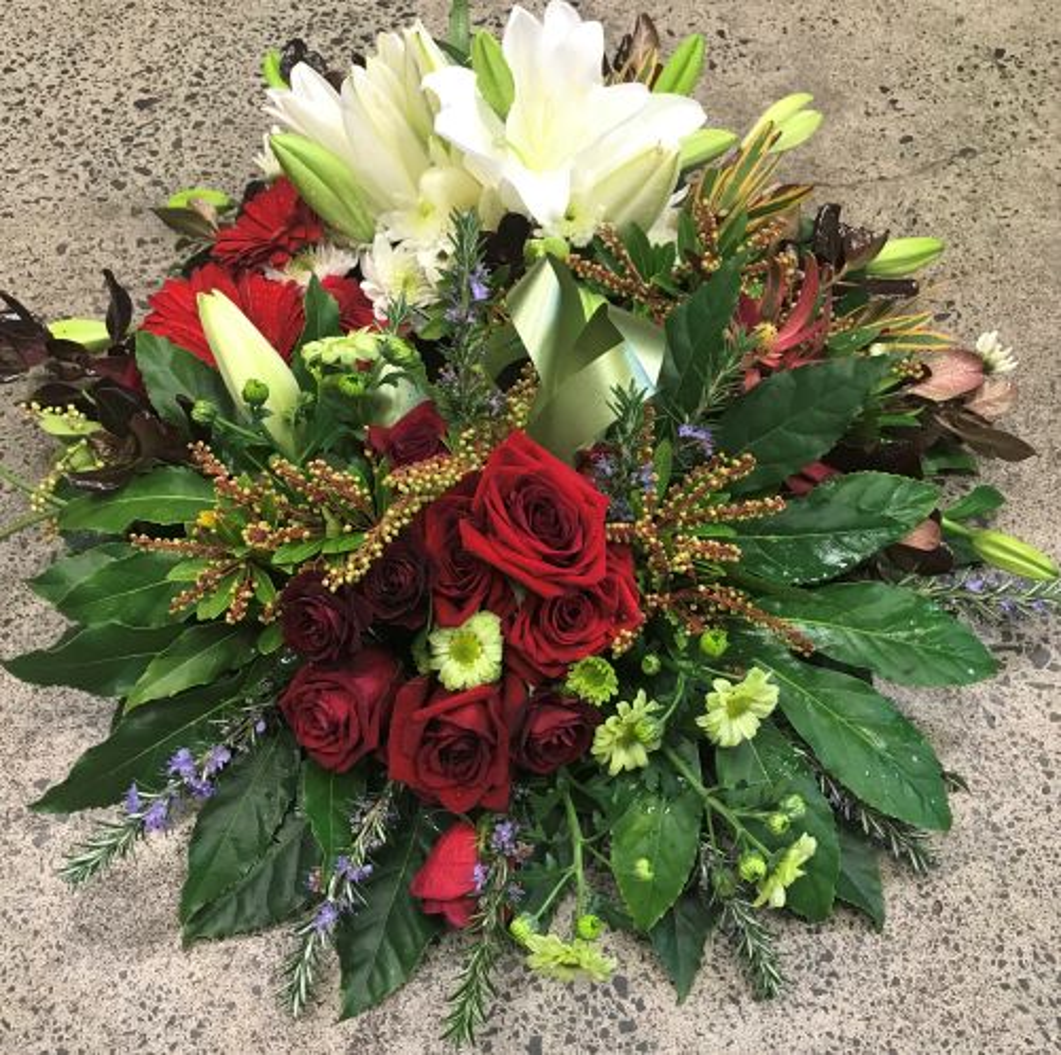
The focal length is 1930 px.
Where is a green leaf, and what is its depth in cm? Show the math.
Location: (888, 634)
Opposite edges: (761, 598), (996, 666)
Span in pixels = √((996 − 761)² + (666 − 598)²) = 245 px
Actual span ≈ 13.0 cm
Depth = focal length × actual span ÷ span in pixels = 1930 × 13.0 ÷ 245 = 102.4 cm
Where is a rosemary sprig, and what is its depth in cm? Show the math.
Location: (333, 903)
Opposite edges: (286, 1007), (392, 784)
Span in pixels = √((392 − 286)² + (1007 − 784)²) = 247 px
Actual span ≈ 12.7 cm
Depth = focal length × actual span ÷ span in pixels = 1930 × 12.7 ÷ 247 = 99.2 cm
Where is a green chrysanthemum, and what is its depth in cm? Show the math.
Location: (627, 736)
Opposite edges: (608, 774), (653, 700)
Span in pixels = √((653 − 608)² + (774 − 700)²) = 87 px
Actual span ≈ 4.4 cm
Depth = focal length × actual span ÷ span in pixels = 1930 × 4.4 ÷ 87 = 97.6 cm
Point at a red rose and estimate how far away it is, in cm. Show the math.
Location: (536, 520)
Opposite edges: (492, 454), (583, 585)
Span in pixels = √((583 − 492)² + (585 − 454)²) = 160 px
Actual span ≈ 8.0 cm
Depth = focal length × actual span ÷ span in pixels = 1930 × 8.0 ÷ 160 = 96.5 cm
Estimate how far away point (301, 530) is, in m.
1.010
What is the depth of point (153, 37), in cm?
139.3
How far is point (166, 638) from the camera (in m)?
1.044
